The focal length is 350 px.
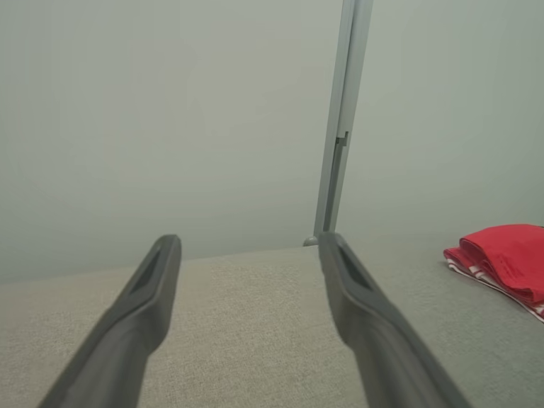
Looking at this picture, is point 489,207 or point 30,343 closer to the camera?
point 30,343

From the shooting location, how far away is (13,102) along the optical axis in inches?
20.81

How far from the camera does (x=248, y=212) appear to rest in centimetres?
78.3

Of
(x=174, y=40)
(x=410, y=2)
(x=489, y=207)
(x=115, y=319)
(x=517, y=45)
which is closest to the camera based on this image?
(x=115, y=319)

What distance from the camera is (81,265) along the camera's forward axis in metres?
0.666

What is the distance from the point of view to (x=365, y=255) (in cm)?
52.1

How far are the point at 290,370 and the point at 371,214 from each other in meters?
0.707

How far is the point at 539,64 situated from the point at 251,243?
0.922m

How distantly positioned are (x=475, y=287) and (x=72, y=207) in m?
0.655

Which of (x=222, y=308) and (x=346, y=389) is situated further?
(x=222, y=308)

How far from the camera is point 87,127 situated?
0.588 meters

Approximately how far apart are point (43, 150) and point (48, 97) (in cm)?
9.1

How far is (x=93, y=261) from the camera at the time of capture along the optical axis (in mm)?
676

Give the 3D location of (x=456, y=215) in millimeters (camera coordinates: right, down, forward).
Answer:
(542, 36, 1056)

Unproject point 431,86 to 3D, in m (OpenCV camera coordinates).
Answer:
(0.391, -0.288, 0.867)

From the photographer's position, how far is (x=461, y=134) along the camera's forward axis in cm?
95.3

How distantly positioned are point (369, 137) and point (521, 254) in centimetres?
46.6

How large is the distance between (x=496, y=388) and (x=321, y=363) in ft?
0.478

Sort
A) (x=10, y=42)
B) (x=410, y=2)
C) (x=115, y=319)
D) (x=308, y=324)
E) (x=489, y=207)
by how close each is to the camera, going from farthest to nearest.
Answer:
(x=489, y=207) → (x=410, y=2) → (x=10, y=42) → (x=308, y=324) → (x=115, y=319)

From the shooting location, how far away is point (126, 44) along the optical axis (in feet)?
1.867

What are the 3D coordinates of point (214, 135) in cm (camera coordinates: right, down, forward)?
(-11.5, -13.5, 69.1)

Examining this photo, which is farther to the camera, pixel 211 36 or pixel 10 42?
pixel 211 36

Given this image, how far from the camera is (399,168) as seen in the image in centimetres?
92.1
